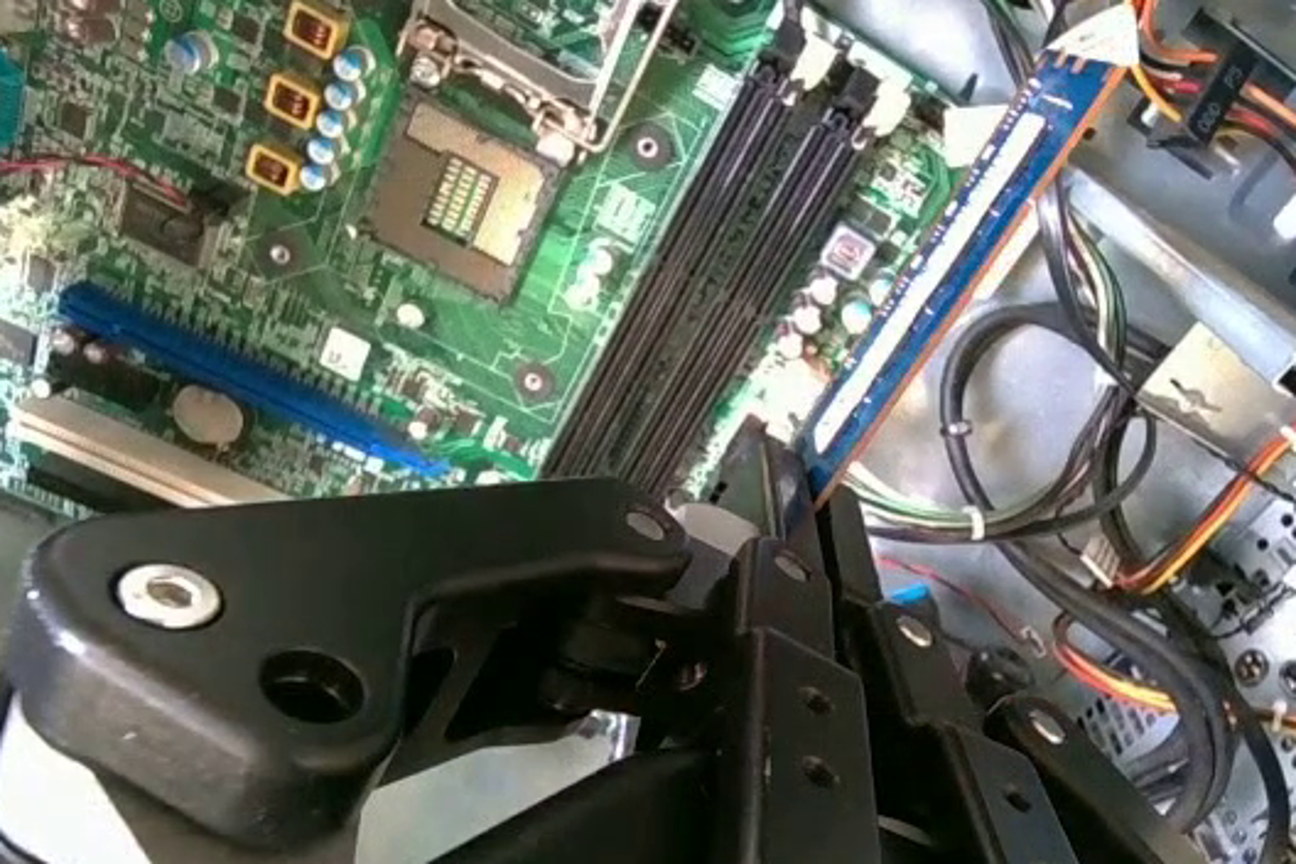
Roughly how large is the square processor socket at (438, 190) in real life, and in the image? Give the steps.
Physical size ≈ 4.3 cm
Edge pixels: (384, 164), (536, 238)
Apparent size = √((536 - 384)² + (238 - 164)²) = 169 px
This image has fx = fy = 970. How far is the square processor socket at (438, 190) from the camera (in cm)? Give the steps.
Depth = focal length × physical size / apparent size = 970 × 4.3 / 169 = 24.7 cm
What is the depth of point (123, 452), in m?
0.283
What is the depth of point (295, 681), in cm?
7.1
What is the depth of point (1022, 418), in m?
0.304
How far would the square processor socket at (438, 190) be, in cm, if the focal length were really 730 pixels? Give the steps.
Depth = focal length × physical size / apparent size = 730 × 4.3 / 169 = 18.6 cm
